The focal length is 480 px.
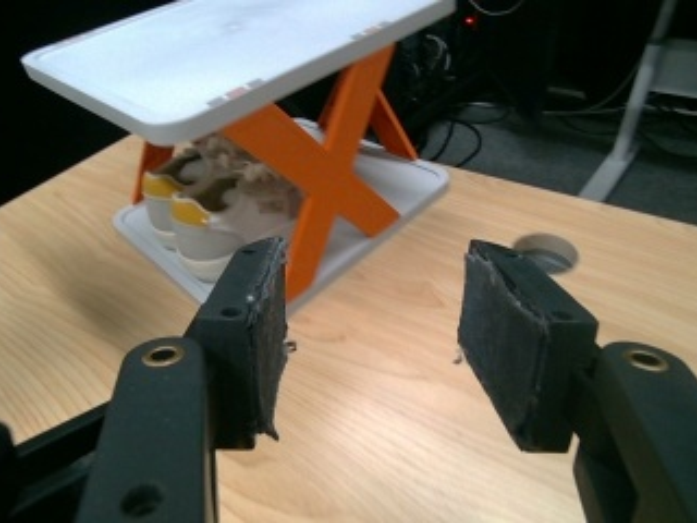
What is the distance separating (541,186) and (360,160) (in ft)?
3.82

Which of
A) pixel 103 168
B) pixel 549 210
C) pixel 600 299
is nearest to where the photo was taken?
pixel 600 299

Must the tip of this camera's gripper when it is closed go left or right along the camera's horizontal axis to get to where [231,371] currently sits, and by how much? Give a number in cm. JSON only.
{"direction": "left", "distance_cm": 2.4}

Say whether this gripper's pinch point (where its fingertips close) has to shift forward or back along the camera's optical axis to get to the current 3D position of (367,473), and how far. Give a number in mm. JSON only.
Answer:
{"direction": "forward", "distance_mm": 155}

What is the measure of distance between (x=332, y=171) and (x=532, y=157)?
1.46 m

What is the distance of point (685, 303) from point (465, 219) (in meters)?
0.17

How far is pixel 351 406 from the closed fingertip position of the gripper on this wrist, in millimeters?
206

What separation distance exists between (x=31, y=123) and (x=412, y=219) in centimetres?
79.5

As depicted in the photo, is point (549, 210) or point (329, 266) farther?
point (549, 210)

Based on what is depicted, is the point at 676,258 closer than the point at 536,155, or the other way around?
the point at 676,258

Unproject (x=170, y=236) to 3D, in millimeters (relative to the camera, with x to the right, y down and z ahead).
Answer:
(-154, -22, 407)

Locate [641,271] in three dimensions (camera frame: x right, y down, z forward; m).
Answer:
(0.218, 0.007, 0.356)

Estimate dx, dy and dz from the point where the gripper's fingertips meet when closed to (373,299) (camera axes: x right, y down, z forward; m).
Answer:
(0.013, 0.023, 0.252)

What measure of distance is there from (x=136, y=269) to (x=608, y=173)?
1.44 m

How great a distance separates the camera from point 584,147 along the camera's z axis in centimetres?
162.9

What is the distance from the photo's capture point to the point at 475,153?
166.0cm

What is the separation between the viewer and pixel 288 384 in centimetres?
31.6

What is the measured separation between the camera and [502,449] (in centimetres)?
26.9

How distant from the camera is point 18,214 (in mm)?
515

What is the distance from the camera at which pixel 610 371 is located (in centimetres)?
6.5

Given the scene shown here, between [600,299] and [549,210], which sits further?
[549,210]

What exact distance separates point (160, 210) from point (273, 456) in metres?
0.23

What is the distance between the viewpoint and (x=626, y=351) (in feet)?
0.22

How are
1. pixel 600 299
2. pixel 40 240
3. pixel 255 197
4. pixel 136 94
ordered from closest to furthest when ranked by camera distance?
pixel 136 94
pixel 600 299
pixel 255 197
pixel 40 240

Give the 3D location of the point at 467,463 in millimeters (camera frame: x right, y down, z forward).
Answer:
(66, 113, 266)

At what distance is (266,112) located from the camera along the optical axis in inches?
10.79

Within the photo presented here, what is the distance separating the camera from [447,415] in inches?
11.35
